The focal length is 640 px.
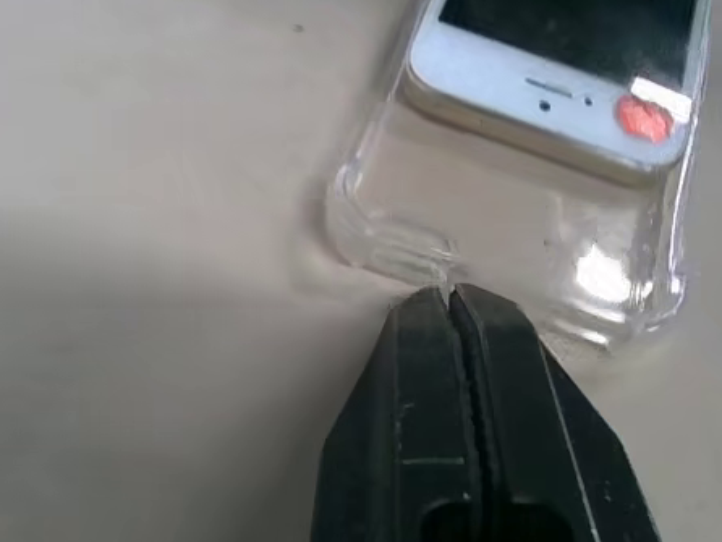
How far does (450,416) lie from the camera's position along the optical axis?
6.4 centimetres

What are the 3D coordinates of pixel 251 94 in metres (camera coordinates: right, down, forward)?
(-0.020, -0.032, 0.117)

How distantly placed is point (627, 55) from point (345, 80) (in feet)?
0.175

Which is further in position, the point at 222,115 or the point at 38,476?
the point at 222,115

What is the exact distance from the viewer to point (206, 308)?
100 mm

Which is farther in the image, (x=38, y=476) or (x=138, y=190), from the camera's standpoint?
(x=138, y=190)

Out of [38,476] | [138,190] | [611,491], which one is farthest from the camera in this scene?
[138,190]

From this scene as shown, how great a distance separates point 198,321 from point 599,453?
0.062 m

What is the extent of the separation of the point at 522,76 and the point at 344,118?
0.033 meters

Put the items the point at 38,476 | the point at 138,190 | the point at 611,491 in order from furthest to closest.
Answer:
the point at 138,190, the point at 38,476, the point at 611,491

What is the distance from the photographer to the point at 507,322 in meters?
0.078

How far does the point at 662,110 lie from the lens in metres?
0.114

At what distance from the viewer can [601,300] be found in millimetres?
105

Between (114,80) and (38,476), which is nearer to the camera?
(38,476)

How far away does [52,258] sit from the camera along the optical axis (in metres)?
0.101

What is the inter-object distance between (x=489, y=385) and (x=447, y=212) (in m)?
0.048

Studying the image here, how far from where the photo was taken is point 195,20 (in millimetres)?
123

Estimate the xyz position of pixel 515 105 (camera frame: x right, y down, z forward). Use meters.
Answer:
(0.027, -0.029, 0.111)

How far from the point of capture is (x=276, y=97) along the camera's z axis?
11.7 cm

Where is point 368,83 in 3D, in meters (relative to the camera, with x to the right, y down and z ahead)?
(0.001, -0.035, 0.119)

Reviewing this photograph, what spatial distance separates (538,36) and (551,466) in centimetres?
8.8

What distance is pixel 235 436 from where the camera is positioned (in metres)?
0.091

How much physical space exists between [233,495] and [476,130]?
0.239ft
